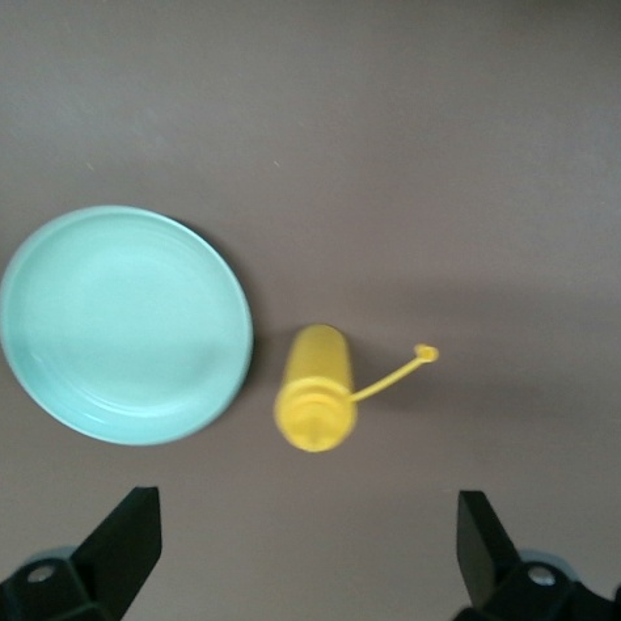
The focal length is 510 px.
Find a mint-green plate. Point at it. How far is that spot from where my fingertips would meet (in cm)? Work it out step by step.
Where the fingertips would meet: at (314, 501), depth ~ 16.4 cm
Mint-green plate: at (125, 320), depth ~ 42.6 cm
Ahead = object depth - fingertip depth = 42.6 - 16.4 = 26.2 cm
Right of the fingertips ~ -17.7 cm
Down from the fingertips ~ -5.7 cm
Total distance = sqrt(ahead**2 + right**2 + down**2) = sqrt(26.2**2 + (-17.7)**2 + (-5.7)**2) = 32.1 cm
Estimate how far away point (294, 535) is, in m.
0.490
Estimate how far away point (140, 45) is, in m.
0.385
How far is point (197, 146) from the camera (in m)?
0.404
